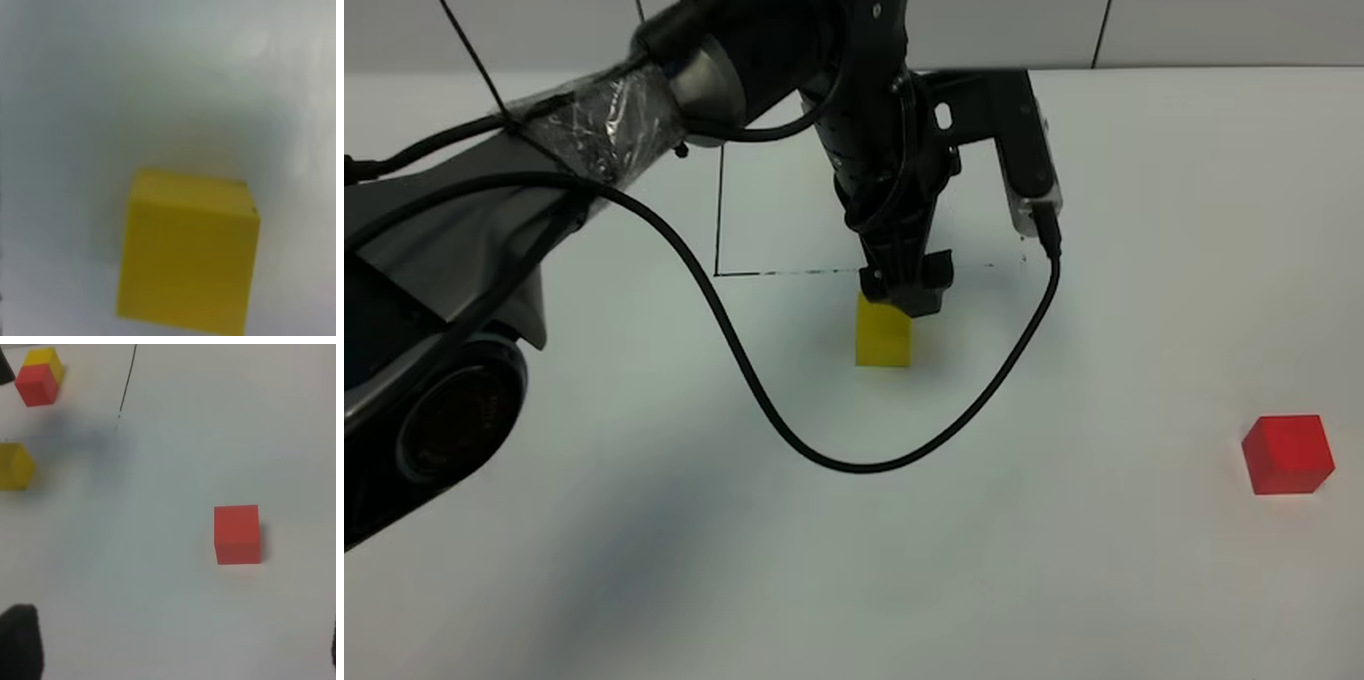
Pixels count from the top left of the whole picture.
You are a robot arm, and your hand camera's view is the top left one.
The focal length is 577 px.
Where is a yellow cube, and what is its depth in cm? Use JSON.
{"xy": [187, 254], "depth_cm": 18.9}
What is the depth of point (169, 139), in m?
0.221
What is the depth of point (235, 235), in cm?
18.6
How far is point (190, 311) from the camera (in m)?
0.191
